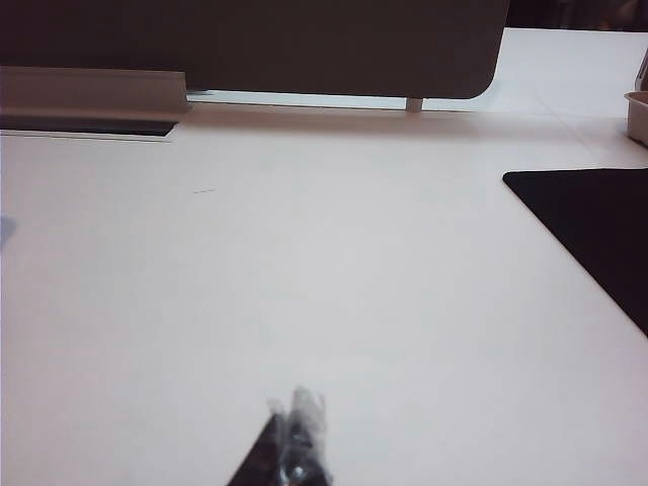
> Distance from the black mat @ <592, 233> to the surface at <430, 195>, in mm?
148
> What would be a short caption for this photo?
Mostly bare white tabletop
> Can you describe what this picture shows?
A mostly empty white surface is seen with a flat black item on the right, a dark panel across the top, and a blurry gripper tip at the bottom.
